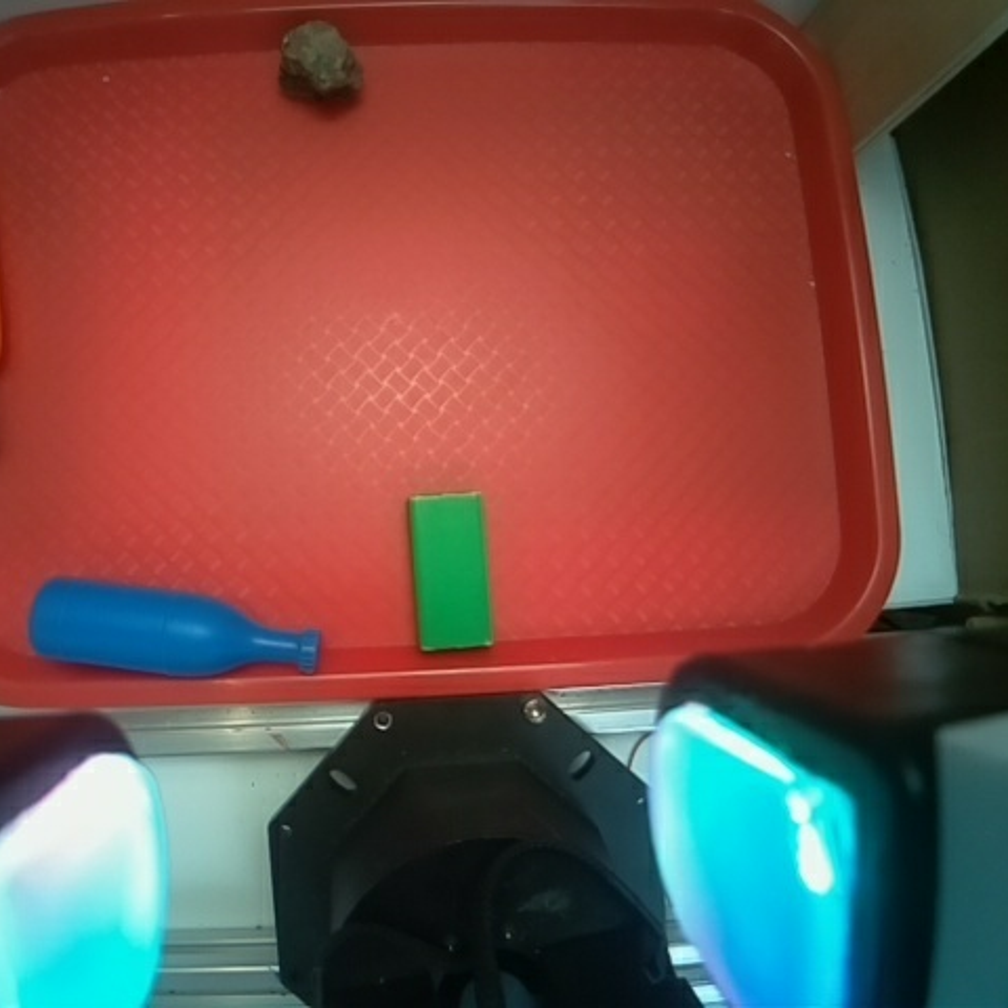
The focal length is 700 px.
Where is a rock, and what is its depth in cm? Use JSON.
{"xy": [318, 59], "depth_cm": 28.0}
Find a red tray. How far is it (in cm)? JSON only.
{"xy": [847, 316], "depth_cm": 29.8}
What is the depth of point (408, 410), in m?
0.298
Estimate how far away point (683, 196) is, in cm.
30.9
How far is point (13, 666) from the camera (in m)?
0.279
